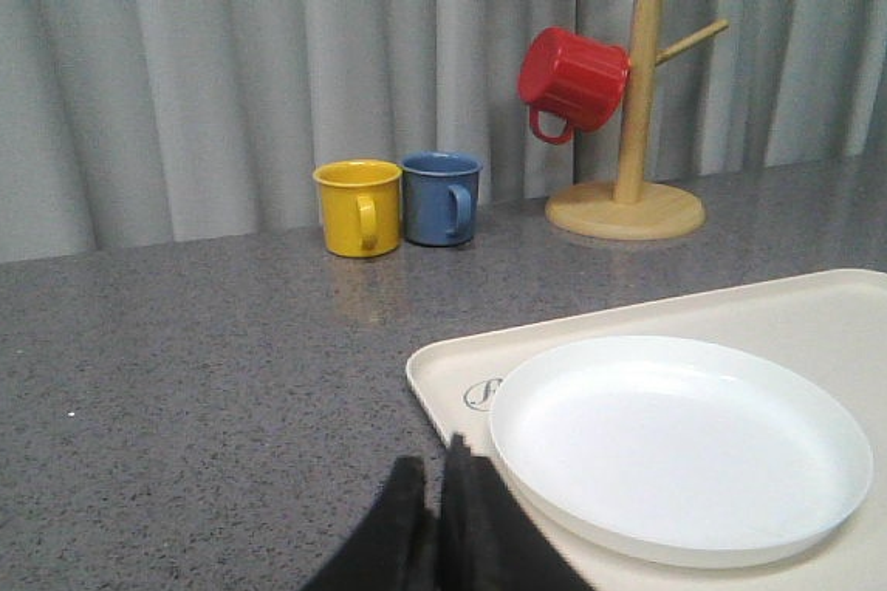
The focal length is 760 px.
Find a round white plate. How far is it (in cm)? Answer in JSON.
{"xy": [684, 452], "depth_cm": 39.4}
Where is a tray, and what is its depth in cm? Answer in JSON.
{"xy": [859, 331], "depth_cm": 51.4}
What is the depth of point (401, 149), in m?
0.758
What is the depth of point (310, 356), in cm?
50.3
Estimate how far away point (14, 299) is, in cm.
59.7
